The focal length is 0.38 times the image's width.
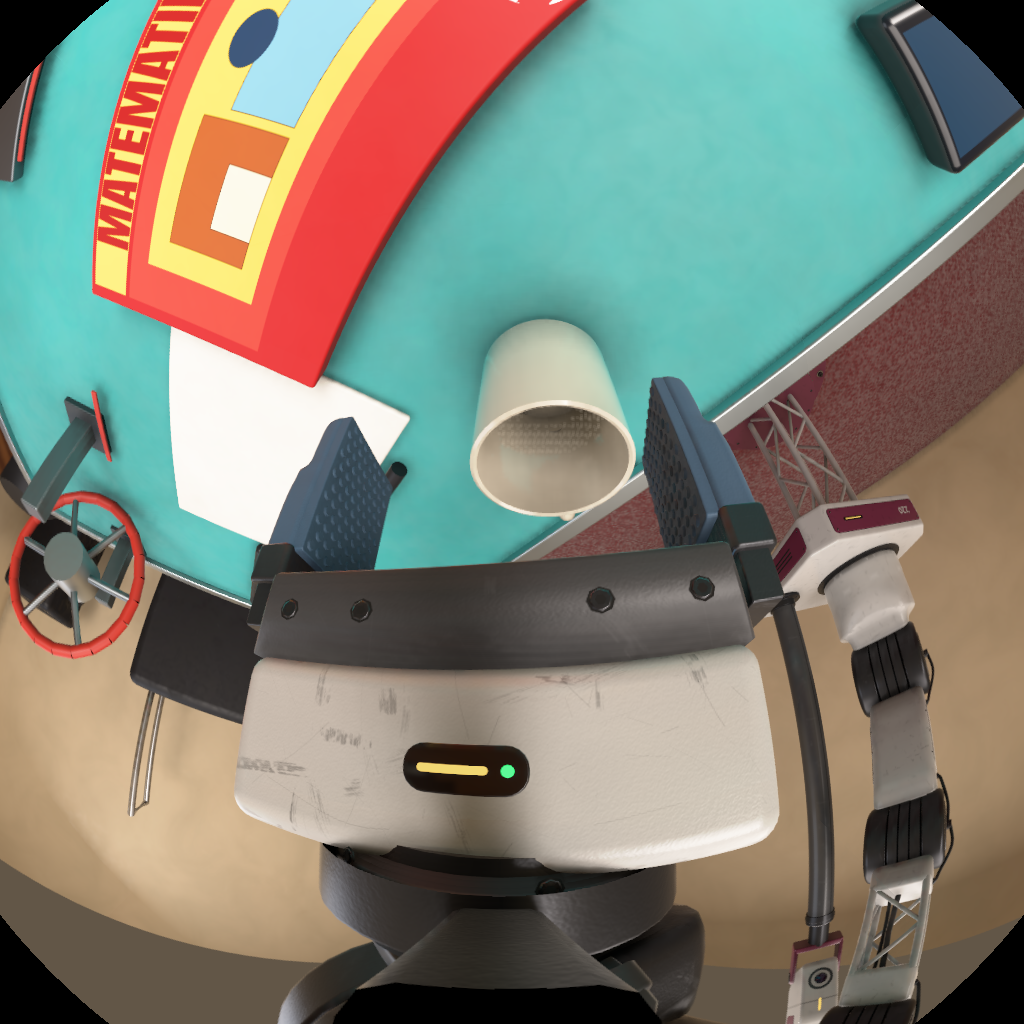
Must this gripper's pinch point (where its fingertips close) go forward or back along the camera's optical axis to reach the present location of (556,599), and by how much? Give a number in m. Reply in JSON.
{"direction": "back", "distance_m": 0.065}

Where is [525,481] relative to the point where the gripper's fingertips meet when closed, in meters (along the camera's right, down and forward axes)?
(0.011, 0.006, 0.120)

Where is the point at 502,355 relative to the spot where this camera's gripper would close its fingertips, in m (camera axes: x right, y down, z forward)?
(-0.003, -0.065, 0.086)

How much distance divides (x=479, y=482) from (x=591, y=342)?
0.114 m

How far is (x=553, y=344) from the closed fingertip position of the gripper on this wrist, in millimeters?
105

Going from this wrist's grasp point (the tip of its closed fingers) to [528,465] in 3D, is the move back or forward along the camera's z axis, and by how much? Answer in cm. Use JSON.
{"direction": "forward", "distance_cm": 12.9}

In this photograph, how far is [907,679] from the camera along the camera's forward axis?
15.47 inches

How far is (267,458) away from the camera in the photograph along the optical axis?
0.320 m

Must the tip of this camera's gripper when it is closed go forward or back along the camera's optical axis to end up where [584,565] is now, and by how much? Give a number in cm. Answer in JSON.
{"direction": "back", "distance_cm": 6.2}

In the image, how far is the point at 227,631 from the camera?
1143 millimetres

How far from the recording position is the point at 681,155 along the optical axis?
5.37 inches

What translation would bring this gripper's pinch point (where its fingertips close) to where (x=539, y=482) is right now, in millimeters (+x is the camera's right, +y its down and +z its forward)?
(20, 6, 123)

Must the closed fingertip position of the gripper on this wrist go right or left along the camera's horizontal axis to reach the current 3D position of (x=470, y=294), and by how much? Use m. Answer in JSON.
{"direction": "left", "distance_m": 0.023}

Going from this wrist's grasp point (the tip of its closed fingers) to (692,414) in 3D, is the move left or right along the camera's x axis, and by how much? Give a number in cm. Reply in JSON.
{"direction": "right", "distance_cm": 5.1}

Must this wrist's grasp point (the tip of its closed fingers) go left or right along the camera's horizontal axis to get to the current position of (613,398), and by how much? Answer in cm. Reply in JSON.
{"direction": "right", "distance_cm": 5.5}

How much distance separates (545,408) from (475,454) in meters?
0.107

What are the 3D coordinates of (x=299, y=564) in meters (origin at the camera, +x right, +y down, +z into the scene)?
(-0.055, 0.014, 0.091)

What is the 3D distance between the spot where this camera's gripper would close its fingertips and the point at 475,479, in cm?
8.5

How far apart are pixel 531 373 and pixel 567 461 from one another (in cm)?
8.4

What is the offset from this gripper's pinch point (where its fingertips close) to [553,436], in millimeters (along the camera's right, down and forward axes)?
(32, -29, 147)
